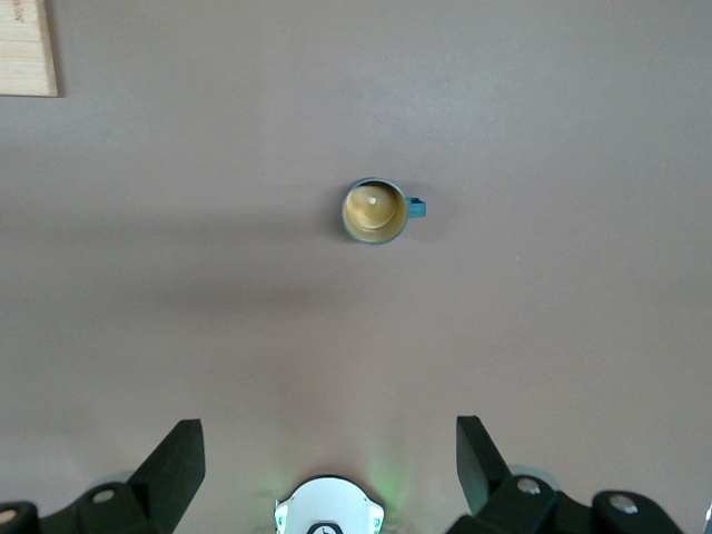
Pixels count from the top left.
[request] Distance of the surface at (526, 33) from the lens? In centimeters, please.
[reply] approx. 55.6 cm
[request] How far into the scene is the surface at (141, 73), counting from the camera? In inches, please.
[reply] approx. 22.3 in
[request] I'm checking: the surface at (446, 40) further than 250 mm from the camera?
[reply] yes
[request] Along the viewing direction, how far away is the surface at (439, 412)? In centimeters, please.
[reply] approx. 70.4 cm
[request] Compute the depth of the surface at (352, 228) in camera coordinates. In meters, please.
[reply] approx. 0.596 m
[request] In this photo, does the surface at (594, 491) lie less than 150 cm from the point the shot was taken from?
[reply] yes
